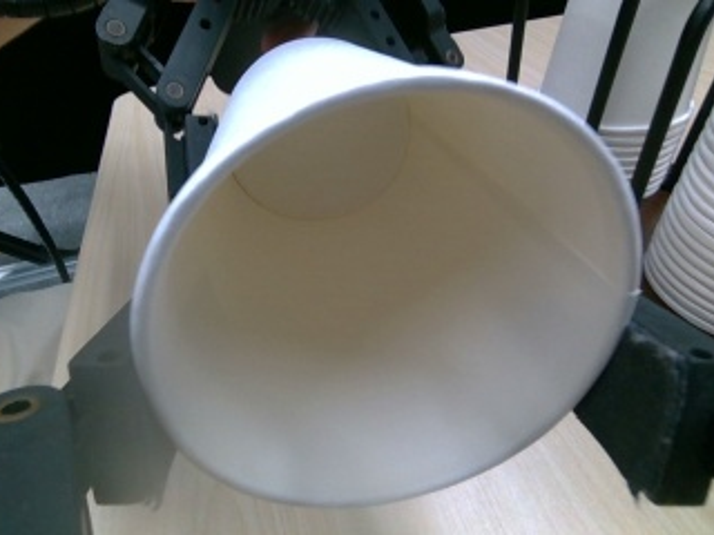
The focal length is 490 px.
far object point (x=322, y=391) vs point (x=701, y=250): point (x=701, y=250)
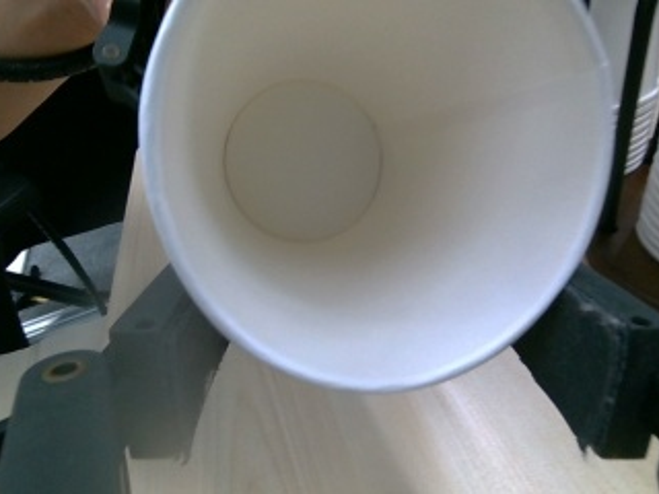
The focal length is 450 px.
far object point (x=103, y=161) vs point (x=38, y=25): point (x=103, y=161)
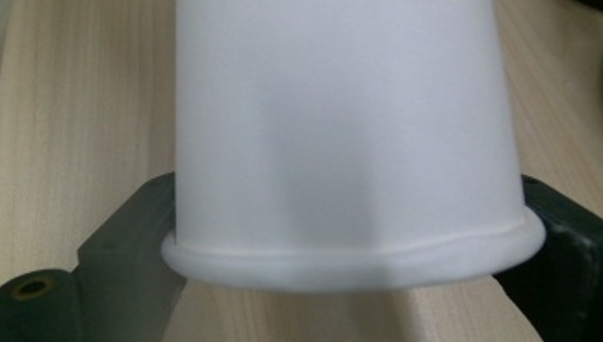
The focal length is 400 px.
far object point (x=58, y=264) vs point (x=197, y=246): point (x=58, y=264)
